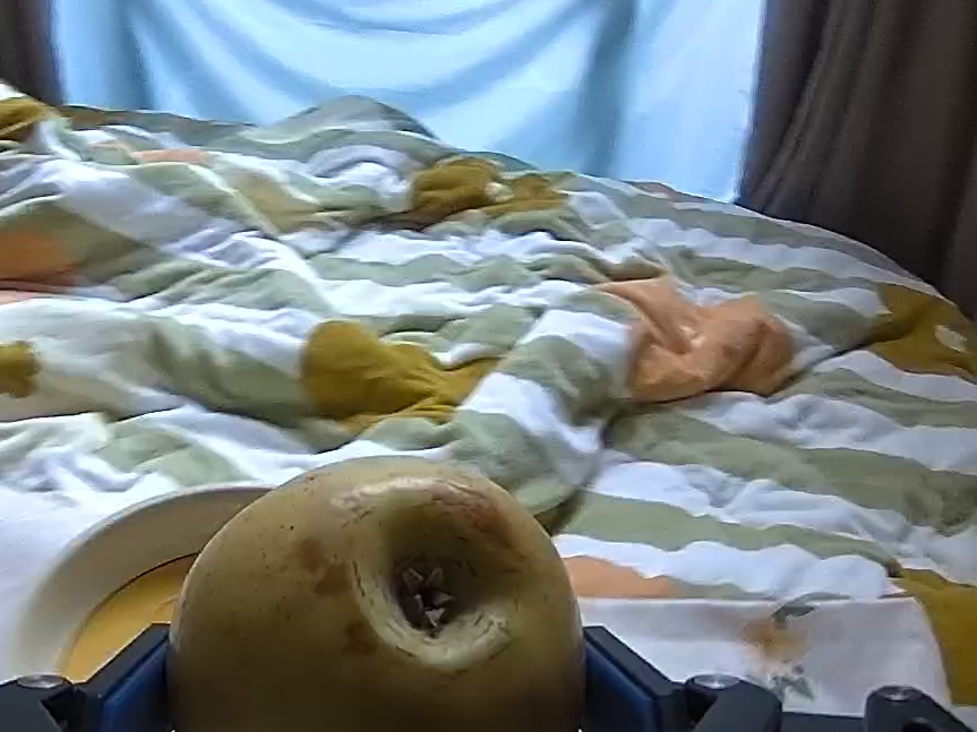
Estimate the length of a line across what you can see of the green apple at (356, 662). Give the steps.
Real span ≈ 5.8 cm
Edge pixels: (169, 662), (583, 662)
Span in the image = 583 - 169 = 414 px
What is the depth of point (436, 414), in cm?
70.1
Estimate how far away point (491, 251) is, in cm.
100.8
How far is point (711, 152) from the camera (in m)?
1.360
